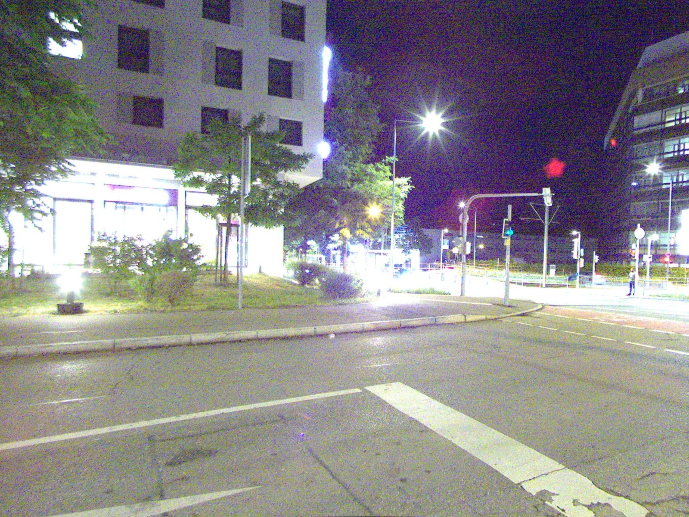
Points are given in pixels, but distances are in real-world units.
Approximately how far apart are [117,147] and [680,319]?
21.5 metres

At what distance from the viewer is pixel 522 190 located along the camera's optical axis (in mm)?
23458

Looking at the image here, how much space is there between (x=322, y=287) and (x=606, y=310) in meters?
8.96

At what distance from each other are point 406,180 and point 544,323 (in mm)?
23752

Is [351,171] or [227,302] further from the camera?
[351,171]

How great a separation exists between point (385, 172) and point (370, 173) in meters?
1.16

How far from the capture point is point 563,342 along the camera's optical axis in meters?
7.44

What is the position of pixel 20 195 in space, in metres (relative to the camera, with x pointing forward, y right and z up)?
(9.17, -6.66, 1.24)

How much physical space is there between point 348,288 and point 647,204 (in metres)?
58.8

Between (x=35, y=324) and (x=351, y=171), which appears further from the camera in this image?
(x=351, y=171)

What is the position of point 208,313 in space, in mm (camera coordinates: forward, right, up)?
(8693, -2713, -1050)

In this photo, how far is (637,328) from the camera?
365 inches

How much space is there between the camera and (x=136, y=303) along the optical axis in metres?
9.20

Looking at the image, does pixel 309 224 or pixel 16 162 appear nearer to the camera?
pixel 16 162

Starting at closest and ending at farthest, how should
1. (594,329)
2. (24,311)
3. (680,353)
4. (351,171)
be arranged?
1. (680,353)
2. (24,311)
3. (594,329)
4. (351,171)

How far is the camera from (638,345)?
7273 millimetres

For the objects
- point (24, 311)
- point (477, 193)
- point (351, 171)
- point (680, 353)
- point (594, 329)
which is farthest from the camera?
point (351, 171)

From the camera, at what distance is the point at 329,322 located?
27.3 ft

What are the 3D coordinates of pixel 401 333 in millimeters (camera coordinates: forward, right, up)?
(8040, 1088, -1374)

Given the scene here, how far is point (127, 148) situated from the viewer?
1919 cm

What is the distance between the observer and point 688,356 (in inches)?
258

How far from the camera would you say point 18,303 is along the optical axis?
28.8 ft

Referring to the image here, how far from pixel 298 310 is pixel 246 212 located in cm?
535
